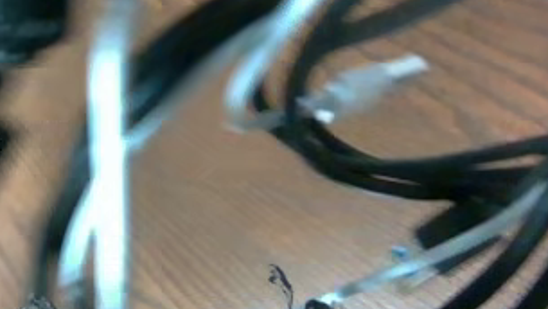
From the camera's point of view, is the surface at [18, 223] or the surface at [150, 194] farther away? the surface at [18, 223]
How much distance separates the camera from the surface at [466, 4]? 34.2 cm
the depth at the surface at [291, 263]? 35.4 cm
